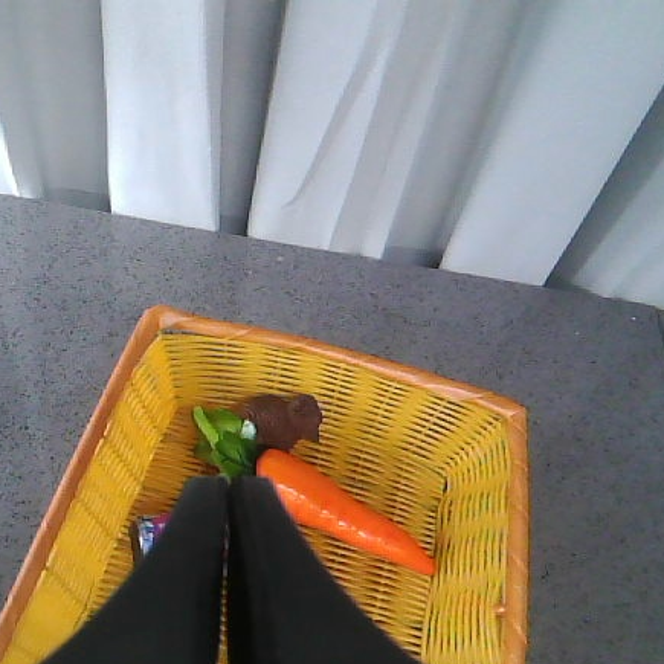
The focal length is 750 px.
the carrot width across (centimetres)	2.9
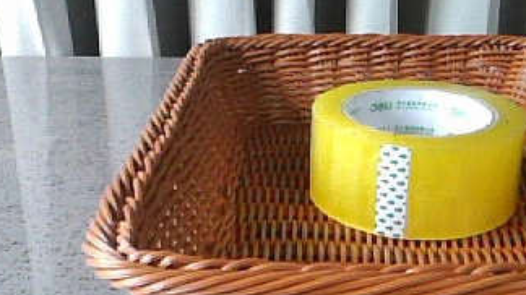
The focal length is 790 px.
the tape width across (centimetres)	10.7
